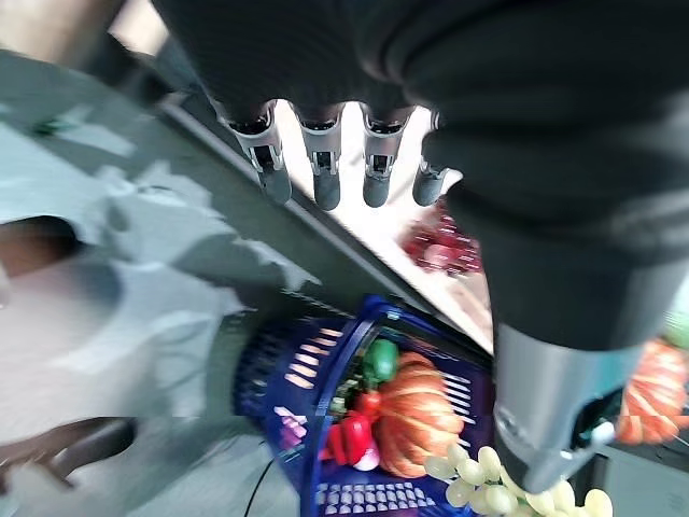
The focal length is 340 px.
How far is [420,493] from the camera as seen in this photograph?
1.881 ft

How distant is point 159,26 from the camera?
6.94 inches

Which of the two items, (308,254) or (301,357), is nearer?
(301,357)

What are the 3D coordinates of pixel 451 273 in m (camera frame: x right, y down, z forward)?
(0.125, -0.008, 0.418)

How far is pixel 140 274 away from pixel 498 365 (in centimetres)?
62.1

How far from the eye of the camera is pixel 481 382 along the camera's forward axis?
703 mm

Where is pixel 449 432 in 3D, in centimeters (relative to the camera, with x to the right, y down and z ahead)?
(17.2, 26.8, 59.3)

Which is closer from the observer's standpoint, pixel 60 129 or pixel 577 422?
pixel 577 422

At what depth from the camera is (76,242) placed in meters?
0.506

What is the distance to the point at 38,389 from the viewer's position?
504 millimetres

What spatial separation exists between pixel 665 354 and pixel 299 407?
62.7 cm

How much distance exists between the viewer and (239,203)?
0.641 m

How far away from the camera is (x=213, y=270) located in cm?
63.4

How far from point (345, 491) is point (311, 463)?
149 mm

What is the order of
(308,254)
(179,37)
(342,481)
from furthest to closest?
(308,254) > (342,481) > (179,37)

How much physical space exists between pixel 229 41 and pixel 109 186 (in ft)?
1.911

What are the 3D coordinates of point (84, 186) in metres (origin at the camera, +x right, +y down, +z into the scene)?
(-0.395, -0.138, 0.501)

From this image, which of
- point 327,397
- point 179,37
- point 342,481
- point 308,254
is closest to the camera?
point 179,37

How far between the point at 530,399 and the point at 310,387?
0.378m

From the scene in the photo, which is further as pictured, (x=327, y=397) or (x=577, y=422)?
(x=327, y=397)

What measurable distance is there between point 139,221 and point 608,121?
63.9cm

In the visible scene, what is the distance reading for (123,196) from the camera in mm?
533

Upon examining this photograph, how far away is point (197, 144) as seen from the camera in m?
0.584
